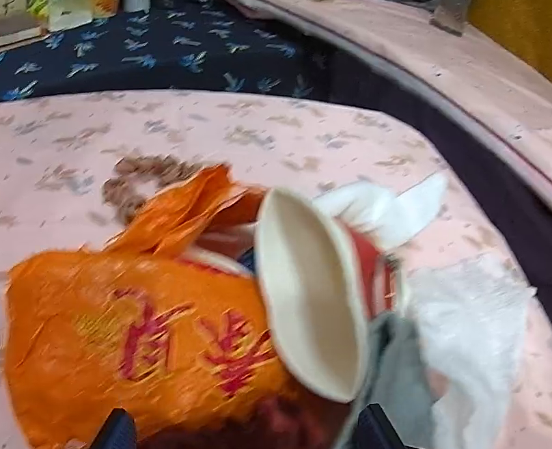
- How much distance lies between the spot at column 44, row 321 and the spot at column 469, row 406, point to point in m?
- Best guess: 0.194 meters.
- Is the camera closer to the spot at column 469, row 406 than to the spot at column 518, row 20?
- yes
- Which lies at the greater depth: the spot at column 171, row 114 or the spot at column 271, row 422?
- I'd go with the spot at column 171, row 114.
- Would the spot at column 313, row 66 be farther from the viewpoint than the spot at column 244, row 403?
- yes
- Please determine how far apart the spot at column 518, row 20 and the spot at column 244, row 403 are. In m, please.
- approx 1.257 meters
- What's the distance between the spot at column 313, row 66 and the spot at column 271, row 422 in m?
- Just about 0.737 meters.
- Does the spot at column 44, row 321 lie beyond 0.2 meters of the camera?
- no
